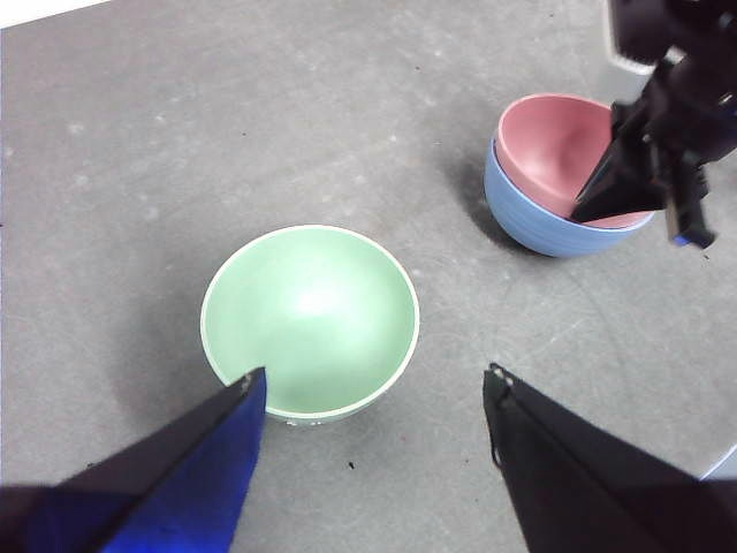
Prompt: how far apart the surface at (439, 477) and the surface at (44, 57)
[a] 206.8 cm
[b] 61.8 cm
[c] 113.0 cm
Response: [b]

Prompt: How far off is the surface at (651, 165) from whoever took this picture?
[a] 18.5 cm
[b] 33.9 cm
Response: [b]

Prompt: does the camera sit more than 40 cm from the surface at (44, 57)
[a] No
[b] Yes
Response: [b]

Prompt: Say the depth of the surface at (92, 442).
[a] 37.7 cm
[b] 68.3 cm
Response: [a]

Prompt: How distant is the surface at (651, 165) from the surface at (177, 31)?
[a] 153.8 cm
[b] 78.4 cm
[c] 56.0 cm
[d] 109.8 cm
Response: [c]

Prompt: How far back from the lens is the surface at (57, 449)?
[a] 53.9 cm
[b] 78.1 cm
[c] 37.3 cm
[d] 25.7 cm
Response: [c]

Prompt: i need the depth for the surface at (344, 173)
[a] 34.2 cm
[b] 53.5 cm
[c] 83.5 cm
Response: [b]

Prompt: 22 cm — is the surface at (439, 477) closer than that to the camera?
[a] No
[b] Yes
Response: [a]

